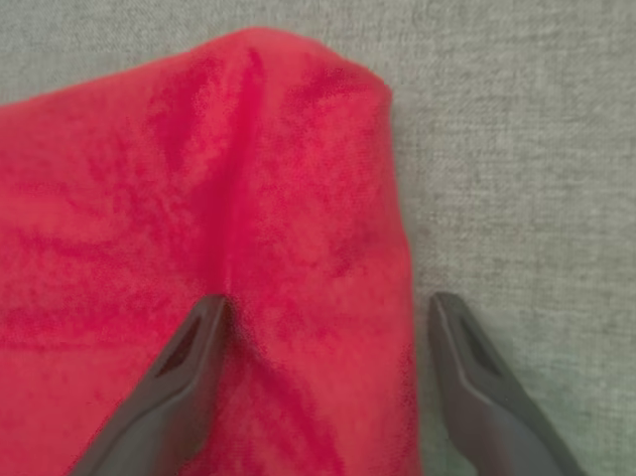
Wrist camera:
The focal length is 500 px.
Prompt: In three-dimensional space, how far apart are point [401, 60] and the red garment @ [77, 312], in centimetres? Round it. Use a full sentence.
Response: The red garment @ [77, 312] lies at a distance from point [401, 60] of about 9 centimeters.

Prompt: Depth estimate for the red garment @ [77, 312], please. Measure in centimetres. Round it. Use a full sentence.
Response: The distance between the camera and the red garment @ [77, 312] comes out to 11 centimeters.

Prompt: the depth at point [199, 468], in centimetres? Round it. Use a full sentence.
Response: The range from the camera to point [199, 468] is 9 centimeters.

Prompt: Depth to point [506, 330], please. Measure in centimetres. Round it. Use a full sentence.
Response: The picture puts point [506, 330] at a depth of 9 centimeters.

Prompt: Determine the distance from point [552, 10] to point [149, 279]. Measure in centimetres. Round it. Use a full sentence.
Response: Measured point to point, point [552, 10] and point [149, 279] are 10 centimeters apart.

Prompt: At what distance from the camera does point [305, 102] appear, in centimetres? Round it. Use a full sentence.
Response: From the viewpoint of this photo, point [305, 102] is 10 centimeters away.

